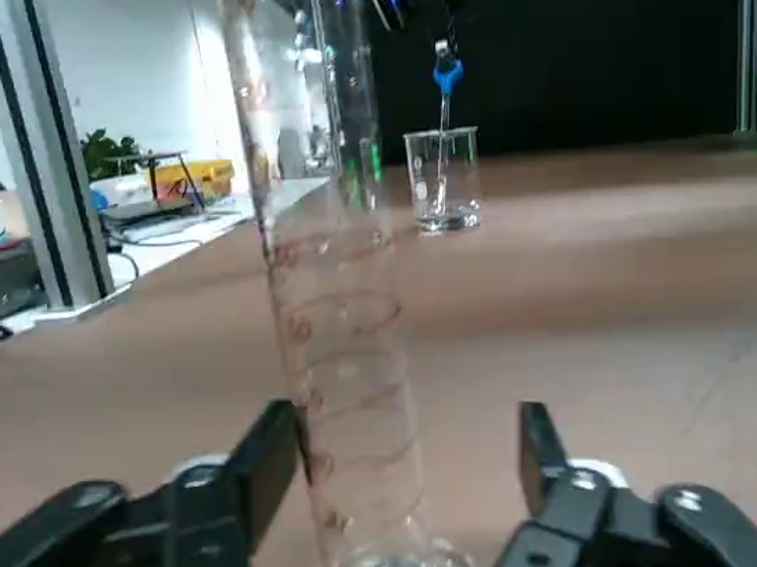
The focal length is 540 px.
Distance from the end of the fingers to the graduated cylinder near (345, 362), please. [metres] 0.039
